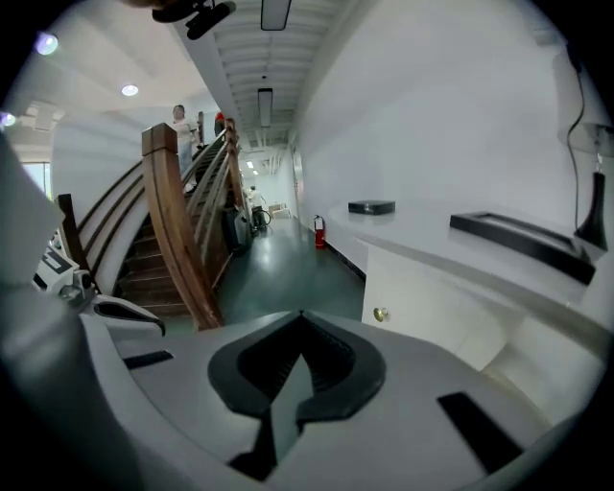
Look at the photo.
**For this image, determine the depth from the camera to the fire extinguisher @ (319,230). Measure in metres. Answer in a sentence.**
The range from the camera to the fire extinguisher @ (319,230) is 2.0 metres.

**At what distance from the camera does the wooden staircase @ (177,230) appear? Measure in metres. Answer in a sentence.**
The scene depth at the wooden staircase @ (177,230) is 0.6 metres.

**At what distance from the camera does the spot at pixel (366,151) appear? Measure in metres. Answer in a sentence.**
Measured from the camera, the spot at pixel (366,151) is 0.9 metres away.

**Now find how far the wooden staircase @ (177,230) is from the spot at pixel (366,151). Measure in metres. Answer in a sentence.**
Taking depth into account, the spot at pixel (366,151) and the wooden staircase @ (177,230) are 1.3 metres apart.

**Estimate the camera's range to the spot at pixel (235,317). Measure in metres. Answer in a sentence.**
The spot at pixel (235,317) sits 1.0 metres from the camera.

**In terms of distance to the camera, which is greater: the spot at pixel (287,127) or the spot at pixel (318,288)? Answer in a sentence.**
Comparing the spot at pixel (318,288) and the spot at pixel (287,127), the more distant object is the spot at pixel (287,127).

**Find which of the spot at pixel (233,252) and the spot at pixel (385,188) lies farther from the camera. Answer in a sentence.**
Of the spot at pixel (233,252) and the spot at pixel (385,188), the camera is farther from the spot at pixel (233,252).

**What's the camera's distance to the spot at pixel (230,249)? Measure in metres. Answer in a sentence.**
Seen from the camera, the spot at pixel (230,249) lies at a depth of 2.0 metres.

